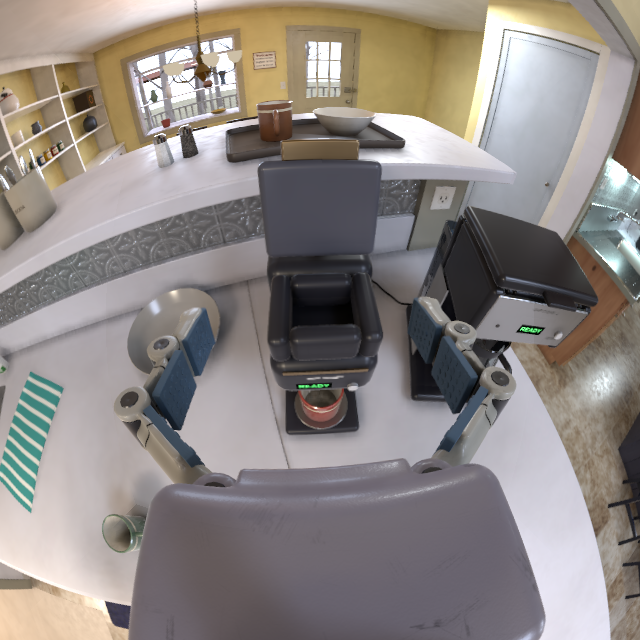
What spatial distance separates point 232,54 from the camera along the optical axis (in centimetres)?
125.7

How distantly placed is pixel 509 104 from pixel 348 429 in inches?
92.24

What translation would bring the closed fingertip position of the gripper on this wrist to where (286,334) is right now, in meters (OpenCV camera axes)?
(-0.030, 0.015, 0.139)

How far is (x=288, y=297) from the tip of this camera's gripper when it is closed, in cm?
17.6

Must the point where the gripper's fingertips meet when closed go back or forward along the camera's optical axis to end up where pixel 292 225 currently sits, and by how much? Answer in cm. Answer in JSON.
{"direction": "forward", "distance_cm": 15.0}

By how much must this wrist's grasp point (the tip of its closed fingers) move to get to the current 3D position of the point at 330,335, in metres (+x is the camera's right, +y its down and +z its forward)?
(0.015, 0.016, 0.136)

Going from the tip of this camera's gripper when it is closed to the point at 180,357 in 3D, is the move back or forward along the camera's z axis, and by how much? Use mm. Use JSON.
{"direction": "back", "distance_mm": 40}

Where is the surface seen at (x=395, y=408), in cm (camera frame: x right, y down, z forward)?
(16.5, 19.4, 56.1)

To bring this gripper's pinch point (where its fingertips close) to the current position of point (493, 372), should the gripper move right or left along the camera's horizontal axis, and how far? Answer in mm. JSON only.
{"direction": "right", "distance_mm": 68}

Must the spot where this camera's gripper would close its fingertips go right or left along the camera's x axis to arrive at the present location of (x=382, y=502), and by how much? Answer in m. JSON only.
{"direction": "right", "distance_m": 0.016}

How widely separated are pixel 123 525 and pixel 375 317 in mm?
644

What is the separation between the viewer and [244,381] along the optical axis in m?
0.598

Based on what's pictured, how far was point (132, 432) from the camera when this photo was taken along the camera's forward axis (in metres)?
0.076

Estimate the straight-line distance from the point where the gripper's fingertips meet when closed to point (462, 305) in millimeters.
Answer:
311

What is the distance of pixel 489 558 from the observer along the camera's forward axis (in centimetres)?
2.8

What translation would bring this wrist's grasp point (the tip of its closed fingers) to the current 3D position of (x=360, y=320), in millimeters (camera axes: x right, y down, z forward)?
(49, 1, 154)

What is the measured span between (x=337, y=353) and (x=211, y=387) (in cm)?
41.6

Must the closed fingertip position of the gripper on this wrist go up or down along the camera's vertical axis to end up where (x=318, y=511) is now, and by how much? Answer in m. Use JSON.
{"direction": "down", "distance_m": 0.034}

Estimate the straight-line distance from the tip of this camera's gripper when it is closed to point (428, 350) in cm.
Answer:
6.1

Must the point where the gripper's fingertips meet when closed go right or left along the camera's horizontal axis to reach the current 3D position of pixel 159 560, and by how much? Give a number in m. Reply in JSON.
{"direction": "left", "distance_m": 0.024}
